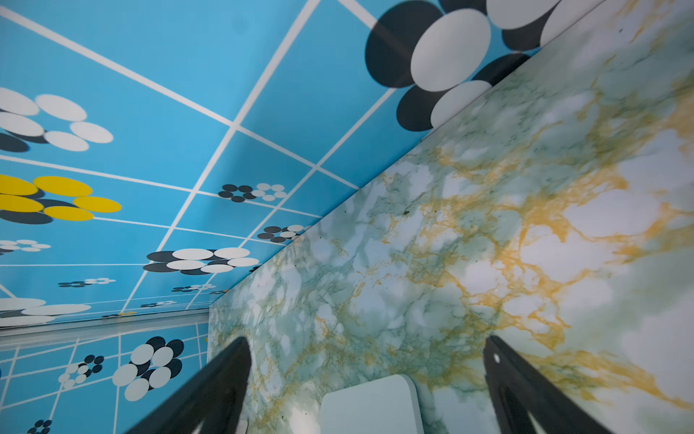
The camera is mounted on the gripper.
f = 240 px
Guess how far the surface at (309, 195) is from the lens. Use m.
About 0.307 m
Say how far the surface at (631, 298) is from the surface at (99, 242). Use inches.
About 20.7 in
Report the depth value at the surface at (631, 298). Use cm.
About 12.9 cm
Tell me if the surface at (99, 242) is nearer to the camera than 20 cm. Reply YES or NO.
NO
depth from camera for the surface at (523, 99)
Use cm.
About 18.2 cm
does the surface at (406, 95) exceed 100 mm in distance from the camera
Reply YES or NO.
YES
